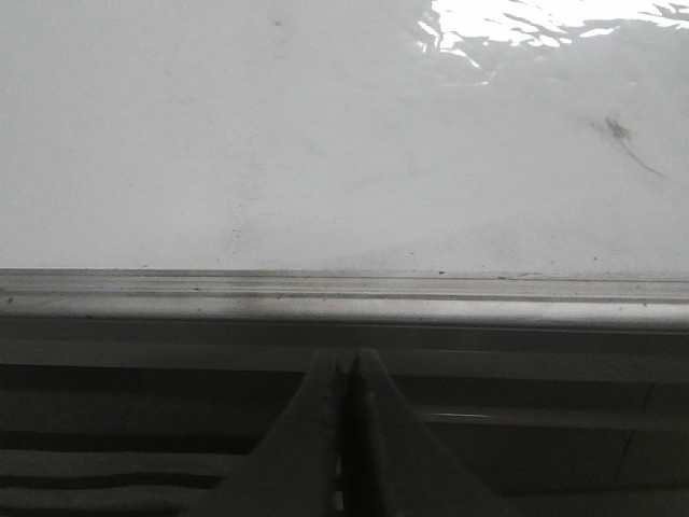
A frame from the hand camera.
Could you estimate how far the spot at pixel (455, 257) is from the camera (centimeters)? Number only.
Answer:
20.2
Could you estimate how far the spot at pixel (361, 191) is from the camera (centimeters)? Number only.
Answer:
21.0
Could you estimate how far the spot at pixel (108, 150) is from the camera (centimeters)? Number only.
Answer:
22.4
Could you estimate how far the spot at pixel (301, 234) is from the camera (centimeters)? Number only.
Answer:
21.0
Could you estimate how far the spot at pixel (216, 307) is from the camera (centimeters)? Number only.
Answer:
21.0
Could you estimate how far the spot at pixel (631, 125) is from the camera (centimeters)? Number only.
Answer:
20.1
